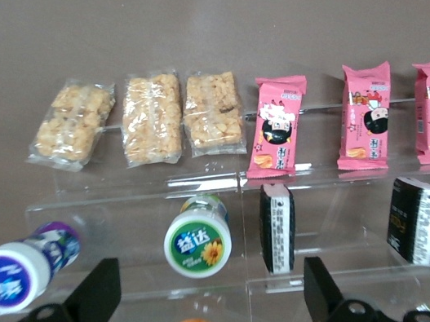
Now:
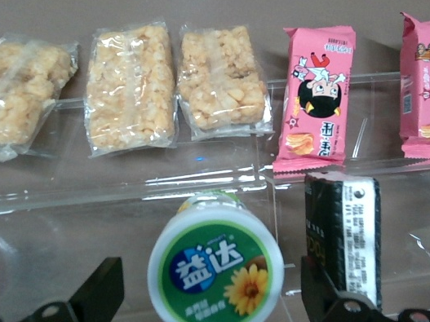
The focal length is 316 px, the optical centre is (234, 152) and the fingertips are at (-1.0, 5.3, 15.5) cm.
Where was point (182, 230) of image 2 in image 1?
[180, 225]
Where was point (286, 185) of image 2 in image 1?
[250, 190]
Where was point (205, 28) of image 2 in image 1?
[202, 74]
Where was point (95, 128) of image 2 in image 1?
[130, 149]
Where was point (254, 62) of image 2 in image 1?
[235, 101]
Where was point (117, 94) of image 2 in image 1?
[143, 125]
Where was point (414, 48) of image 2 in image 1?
[347, 93]
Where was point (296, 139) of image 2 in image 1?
[260, 158]
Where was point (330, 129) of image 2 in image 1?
[284, 152]
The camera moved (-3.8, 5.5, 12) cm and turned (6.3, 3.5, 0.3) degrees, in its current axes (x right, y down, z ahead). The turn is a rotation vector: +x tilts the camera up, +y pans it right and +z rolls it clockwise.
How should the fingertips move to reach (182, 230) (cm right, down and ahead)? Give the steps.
In image 1: (180, 225)
Lens distortion: small
Corrected for the turn = (180, 225) rotated by (-6.3, -3.5, -0.3) degrees = (158, 264)
Parallax in y = 264 - 230 = 34 px
Pixels from centre = 264 - 152 = 112 px
Depth = (focal length * move down - pixels from centre * move ahead) / parallax = (316 * 5.5 - 112 * 12) / 34 = (1738 - 1344) / 34 = 394 / 34 = 11.6 cm
Right of the camera = (x - centre x) * depth / focal length = (182 - 234) * 11.6 / 316 = -1.9 cm
Down from the camera = (y - centre y) * depth / focal length = (230 - 152) * 11.6 / 316 = 2.9 cm
Offset = (right, down, depth) - fingertips = (-1.9, 2.9, 11.6) - (-1.0, 5.3, 15.5) = (-0.9, -2.4, -3.9) cm
Between the fingers? no
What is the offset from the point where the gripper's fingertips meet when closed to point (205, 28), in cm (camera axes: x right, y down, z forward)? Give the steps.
In image 1: (202, 74)
Lens distortion: small
Corrected for the turn = (202, 74) rotated by (-6.3, -3.5, -0.3) degrees = (183, 110)
Parallax in y = 110 - 28 = 82 px
Pixels from centre = 110 - 152 = -42 px
Depth = (focal length * move down - pixels from centre * move ahead) / parallax = (316 * 5.5 - (-42) * 12) / 82 = (1738 - (-504)) / 82 = 2242 / 82 = 27.3 cm
Right of the camera = (x - centre x) * depth / focal length = (205 - 234) * 27.3 / 316 = -2.5 cm
Down from the camera = (y - centre y) * depth / focal length = (28 - 152) * 27.3 / 316 = -10.7 cm
Offset = (right, down, depth) - fingertips = (-2.5, -10.7, 27.3) - (-1.0, 5.3, 15.5) = (-1.5, -16.0, 11.8) cm
Between the fingers? no
